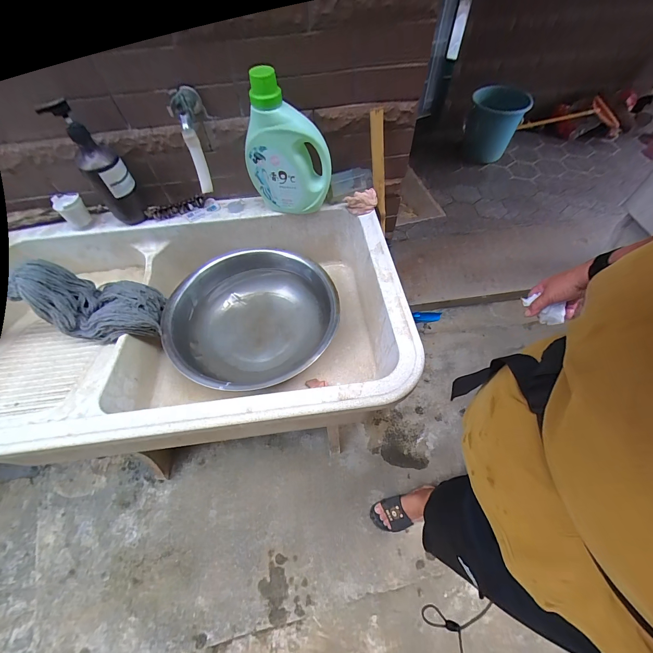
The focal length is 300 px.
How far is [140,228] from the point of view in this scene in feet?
2.46

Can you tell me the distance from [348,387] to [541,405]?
281 millimetres

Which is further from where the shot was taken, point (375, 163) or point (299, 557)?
point (299, 557)

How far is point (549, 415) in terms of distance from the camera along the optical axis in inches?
9.21

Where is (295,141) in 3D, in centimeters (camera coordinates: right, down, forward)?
(-6.4, -38.3, 62.1)

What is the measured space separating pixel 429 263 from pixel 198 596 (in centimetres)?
158.7

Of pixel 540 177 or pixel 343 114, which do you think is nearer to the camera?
pixel 343 114

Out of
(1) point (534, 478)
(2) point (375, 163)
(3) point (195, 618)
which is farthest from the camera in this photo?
(3) point (195, 618)

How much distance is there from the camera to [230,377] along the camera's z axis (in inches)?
28.38

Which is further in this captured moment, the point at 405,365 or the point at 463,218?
the point at 463,218

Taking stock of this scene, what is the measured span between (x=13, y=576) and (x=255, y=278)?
1.36 metres

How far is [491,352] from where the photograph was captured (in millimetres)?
1340

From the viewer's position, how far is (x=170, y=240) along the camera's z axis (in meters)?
0.79

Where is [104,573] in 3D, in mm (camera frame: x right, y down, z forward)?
(-713, 792, 961)

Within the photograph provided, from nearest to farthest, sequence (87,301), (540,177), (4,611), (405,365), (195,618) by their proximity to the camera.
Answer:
(405,365)
(87,301)
(195,618)
(4,611)
(540,177)

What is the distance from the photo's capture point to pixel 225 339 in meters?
0.79

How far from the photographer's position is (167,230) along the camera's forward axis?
2.505ft

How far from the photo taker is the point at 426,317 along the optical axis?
45.63 inches

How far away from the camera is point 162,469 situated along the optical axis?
3.622ft

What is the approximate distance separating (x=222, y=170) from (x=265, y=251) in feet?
0.71

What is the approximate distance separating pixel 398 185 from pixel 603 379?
775mm

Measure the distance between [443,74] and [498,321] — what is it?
157.4 centimetres

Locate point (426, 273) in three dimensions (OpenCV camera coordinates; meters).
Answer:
(0.497, -0.266, 1.491)
